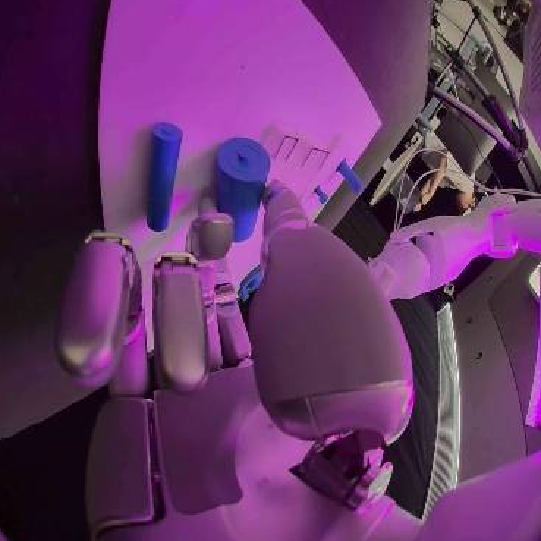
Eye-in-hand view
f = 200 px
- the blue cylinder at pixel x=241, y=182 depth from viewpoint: 4.4 inches
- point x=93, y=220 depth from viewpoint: 3.2 inches
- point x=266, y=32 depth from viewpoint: 2.8 inches
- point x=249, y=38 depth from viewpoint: 2.7 inches
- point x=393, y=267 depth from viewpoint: 13.3 inches
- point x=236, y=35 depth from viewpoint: 2.5 inches
